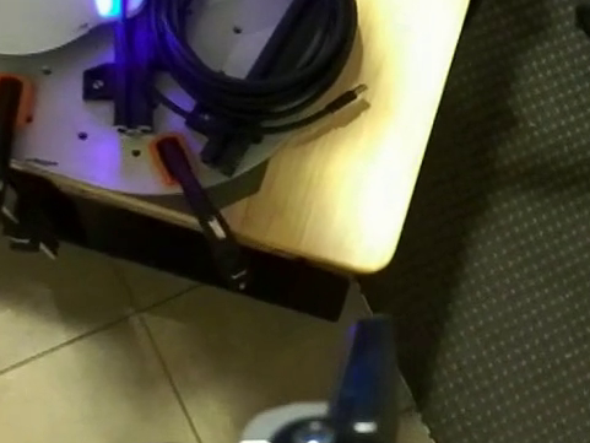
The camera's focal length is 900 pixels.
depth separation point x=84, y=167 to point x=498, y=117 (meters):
1.0
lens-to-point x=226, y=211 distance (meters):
0.7
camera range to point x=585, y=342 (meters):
1.6
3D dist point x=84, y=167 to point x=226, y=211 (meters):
0.1
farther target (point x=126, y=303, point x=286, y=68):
point x=126, y=303
